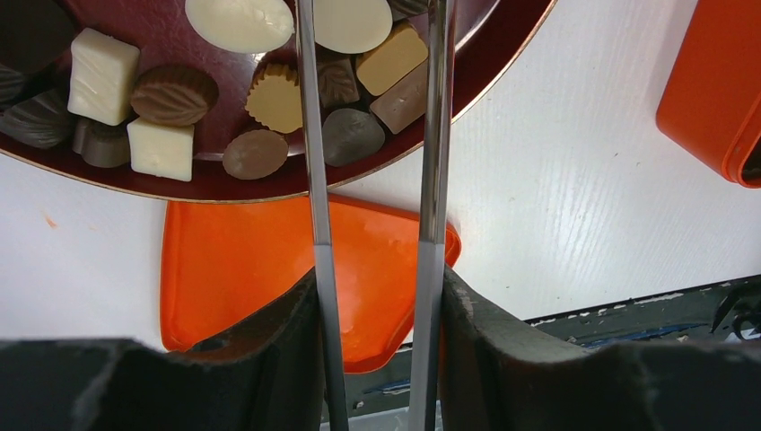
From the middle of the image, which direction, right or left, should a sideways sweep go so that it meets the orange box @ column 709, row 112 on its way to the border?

Right

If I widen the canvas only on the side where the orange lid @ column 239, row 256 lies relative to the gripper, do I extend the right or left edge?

Left

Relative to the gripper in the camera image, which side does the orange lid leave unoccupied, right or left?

Right

